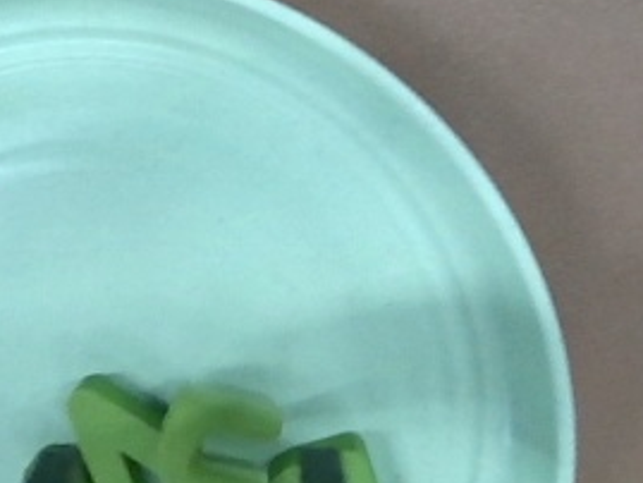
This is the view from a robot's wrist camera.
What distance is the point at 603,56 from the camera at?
~19.5 cm.

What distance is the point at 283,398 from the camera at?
~20.8 cm.

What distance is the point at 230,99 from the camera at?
~18.8 cm.

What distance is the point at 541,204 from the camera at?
~20.3 cm.

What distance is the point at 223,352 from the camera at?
~20.6 cm.

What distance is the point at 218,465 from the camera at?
~20.4 cm.

